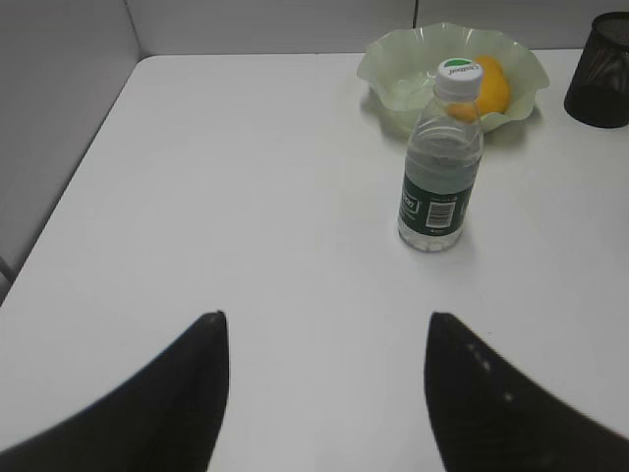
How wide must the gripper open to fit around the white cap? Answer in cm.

3.1

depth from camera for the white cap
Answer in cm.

33.8

